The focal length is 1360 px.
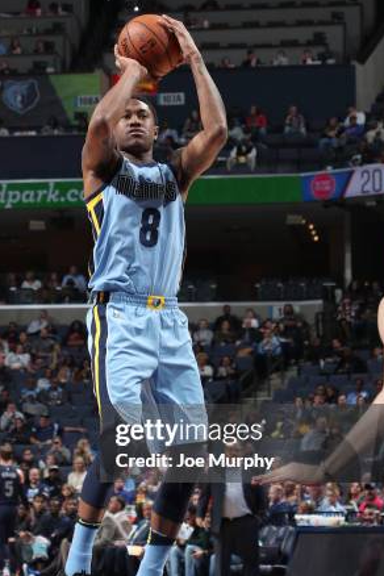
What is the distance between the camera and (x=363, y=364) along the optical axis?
75.9ft

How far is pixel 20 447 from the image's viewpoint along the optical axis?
2233 cm

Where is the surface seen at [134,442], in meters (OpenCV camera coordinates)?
(-0.26, 0.70, 6.15)

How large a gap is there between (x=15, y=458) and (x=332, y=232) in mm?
14522

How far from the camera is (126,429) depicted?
609 cm

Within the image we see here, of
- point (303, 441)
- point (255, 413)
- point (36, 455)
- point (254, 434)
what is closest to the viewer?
point (254, 434)

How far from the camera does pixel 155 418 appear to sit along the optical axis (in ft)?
20.2

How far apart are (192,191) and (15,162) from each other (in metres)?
4.55

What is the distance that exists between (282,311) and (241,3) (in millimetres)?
11244

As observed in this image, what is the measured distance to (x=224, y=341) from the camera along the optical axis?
25945 millimetres

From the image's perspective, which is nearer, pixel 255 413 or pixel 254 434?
pixel 254 434

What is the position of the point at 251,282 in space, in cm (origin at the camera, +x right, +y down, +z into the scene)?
(161, -16, 3661)

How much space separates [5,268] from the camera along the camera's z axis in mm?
37159

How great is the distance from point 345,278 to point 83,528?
2547 cm

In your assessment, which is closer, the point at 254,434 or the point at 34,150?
the point at 254,434

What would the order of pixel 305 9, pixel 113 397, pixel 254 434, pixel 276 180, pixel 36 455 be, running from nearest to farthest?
pixel 113 397, pixel 254 434, pixel 36 455, pixel 276 180, pixel 305 9

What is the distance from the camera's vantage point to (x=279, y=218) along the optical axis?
32803 mm

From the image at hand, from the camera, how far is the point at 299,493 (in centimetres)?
1692

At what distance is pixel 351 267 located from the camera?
105 feet

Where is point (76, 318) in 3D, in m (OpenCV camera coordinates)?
(-2.50, 0.67, 29.59)

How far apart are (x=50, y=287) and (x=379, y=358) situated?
29.8 feet

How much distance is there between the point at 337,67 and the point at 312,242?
5162 millimetres

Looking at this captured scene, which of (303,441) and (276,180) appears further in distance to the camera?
(276,180)
